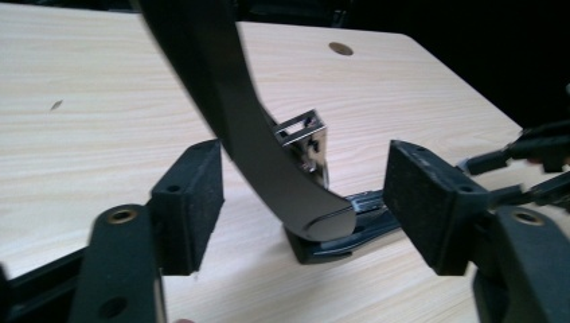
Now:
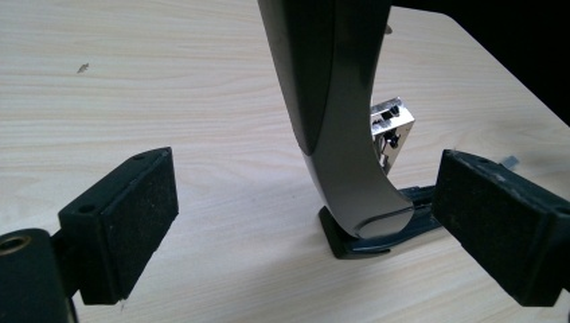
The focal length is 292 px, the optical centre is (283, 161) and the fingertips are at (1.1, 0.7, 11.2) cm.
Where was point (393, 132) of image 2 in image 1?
[311, 139]
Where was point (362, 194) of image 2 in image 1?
[294, 195]
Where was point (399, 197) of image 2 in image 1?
[335, 196]
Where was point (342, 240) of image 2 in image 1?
[302, 245]
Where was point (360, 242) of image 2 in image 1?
[321, 247]
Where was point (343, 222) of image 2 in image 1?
[292, 226]
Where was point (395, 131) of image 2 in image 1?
[312, 137]
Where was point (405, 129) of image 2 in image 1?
[320, 136]
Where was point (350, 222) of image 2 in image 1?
[297, 225]
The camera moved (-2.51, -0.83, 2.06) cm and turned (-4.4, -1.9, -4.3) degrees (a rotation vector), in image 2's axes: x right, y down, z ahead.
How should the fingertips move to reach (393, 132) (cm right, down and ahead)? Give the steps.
Same point in image 1: (311, 139)
Lens distortion: small
With the camera's turn undone = (311, 139) rotated by (4.4, 1.9, 4.3) degrees = (324, 119)
Parallax in x = 324 - 393 = -69 px
Pixels from centre = 324 - 283 = 41 px
Depth = (focal length * move right - pixels from centre * move ahead) / parallax = (292 * (-2.51) - 41 * 2.06) / (-69) = (-732.92 - 84.46) / (-69) = -817.38 / (-69) = 11.8 cm
Right of the camera = (x - centre x) * depth / focal length = (393 - 283) * 11.8 / 292 = 4.4 cm
Down from the camera = (y - centre y) * depth / focal length = (132 - 161) * 11.8 / 292 = -1.2 cm
From the fingertips = (right, down, depth) - fingertips = (4.4, -1.2, 11.8) - (1.1, 0.7, 11.2) = (3.3, -1.9, 0.6) cm
If I closed now, would that point be between the fingertips? maybe
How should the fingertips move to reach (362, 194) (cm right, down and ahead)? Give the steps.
Same point in image 1: (294, 195)
Lens distortion: small
With the camera's turn undone = (294, 195) rotated by (4.4, 1.9, 4.3) degrees = (302, 174)
Parallax in x = 302 - 362 = -60 px
Pixels from centre = 302 - 283 = 19 px
Depth = (focal length * move right - pixels from centre * move ahead) / parallax = (292 * (-2.51) - 19 * 2.06) / (-60) = (-732.92 - 39.14) / (-60) = -772.06 / (-60) = 12.9 cm
Right of the camera = (x - centre x) * depth / focal length = (362 - 283) * 12.9 / 292 = 3.5 cm
Down from the camera = (y - centre y) * depth / focal length = (194 - 161) * 12.9 / 292 = 1.5 cm
From the fingertips = (right, down, depth) - fingertips = (3.5, 1.5, 12.9) - (1.1, 0.7, 11.2) = (2.4, 0.8, 1.7) cm
If I closed now, would that point be between the fingertips? maybe
